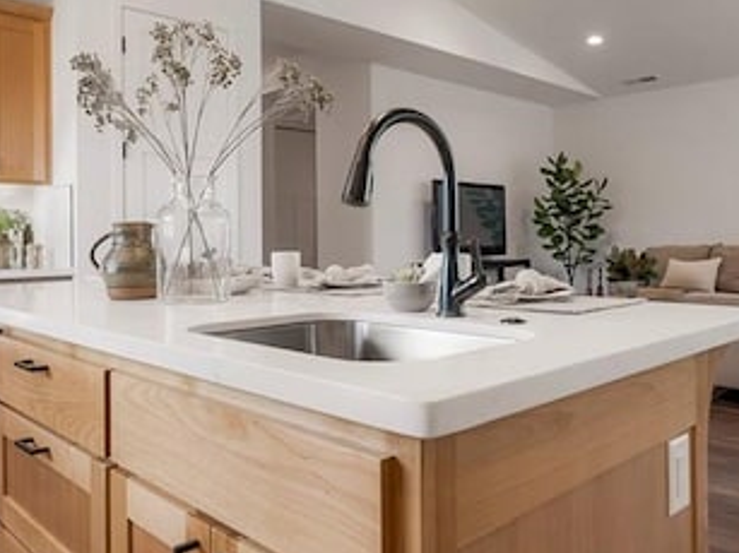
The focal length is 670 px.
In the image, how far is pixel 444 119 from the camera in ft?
21.6

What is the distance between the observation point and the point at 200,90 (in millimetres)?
3865

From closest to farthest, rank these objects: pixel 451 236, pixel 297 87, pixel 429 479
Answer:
pixel 429 479
pixel 451 236
pixel 297 87

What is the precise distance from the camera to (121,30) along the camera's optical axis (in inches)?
140

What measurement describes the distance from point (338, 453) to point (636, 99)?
757 cm

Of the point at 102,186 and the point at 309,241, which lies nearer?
the point at 102,186

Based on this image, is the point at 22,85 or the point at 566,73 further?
the point at 566,73

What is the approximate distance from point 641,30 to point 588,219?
2316mm

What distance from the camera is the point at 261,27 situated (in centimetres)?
440

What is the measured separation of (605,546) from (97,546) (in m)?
0.83

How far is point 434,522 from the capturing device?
65 cm

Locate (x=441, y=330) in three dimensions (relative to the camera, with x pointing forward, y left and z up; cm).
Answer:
(121, -13, -9)

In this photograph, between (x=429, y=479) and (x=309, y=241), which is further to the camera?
(x=309, y=241)

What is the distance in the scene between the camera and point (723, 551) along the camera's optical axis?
2.27 metres

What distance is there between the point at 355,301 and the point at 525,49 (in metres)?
5.47

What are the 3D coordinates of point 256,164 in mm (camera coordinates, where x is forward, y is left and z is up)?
(4149, 713, 710)

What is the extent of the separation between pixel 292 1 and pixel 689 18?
3.38 m

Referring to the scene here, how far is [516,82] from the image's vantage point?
6.69m

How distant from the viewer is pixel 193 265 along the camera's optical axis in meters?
1.57

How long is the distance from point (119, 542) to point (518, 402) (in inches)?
30.0

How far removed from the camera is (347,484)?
0.69 m

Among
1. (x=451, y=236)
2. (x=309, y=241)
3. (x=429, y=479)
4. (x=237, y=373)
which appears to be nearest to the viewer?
(x=429, y=479)

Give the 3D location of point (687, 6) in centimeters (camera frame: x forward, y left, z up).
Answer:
(527, -254, 218)
